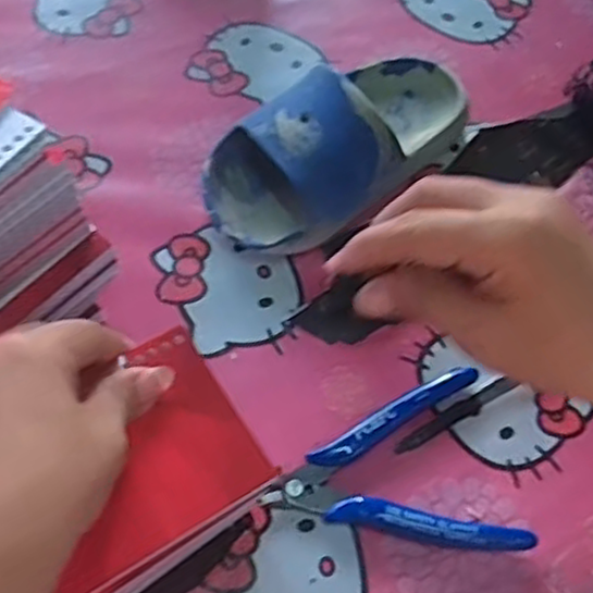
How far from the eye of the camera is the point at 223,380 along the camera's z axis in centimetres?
39.6

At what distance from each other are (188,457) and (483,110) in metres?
0.305

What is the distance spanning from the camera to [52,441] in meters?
0.252

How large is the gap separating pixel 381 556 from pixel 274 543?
4.9cm

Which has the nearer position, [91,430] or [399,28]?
[91,430]

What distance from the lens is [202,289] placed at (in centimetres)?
42.3

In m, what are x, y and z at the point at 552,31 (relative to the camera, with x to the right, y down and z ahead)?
(0.176, -0.183, 0.539)

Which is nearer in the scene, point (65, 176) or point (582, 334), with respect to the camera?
point (582, 334)

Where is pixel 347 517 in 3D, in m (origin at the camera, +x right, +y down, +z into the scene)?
(0.024, 0.102, 0.366)

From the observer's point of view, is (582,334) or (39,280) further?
(39,280)

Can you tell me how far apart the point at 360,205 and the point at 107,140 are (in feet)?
0.533

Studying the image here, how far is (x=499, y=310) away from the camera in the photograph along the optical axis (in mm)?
290

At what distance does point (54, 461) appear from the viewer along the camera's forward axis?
24.9cm

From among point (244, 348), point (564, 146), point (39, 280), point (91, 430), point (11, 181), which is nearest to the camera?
point (91, 430)

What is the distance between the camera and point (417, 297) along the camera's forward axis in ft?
1.019

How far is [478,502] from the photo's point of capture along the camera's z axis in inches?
14.77

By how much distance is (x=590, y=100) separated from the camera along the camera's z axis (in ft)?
1.616

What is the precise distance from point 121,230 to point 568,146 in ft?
0.902

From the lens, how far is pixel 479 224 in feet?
0.929

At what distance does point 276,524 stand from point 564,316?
0.165m

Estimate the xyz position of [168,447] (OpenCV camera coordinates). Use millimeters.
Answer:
(-52, 61, 317)

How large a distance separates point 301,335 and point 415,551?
0.391 ft

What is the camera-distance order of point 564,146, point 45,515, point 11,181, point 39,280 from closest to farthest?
1. point 45,515
2. point 11,181
3. point 39,280
4. point 564,146
